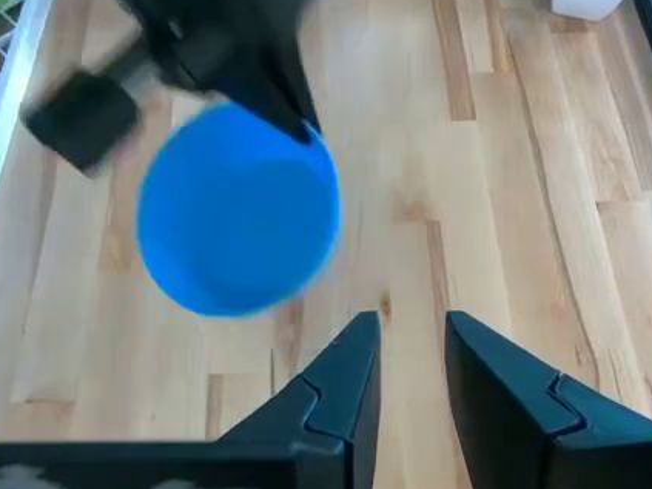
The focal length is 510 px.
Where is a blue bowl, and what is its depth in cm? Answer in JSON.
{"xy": [239, 207], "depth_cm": 29.6}
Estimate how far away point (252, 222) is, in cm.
29.6
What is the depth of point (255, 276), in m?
0.288
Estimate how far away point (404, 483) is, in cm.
32.6
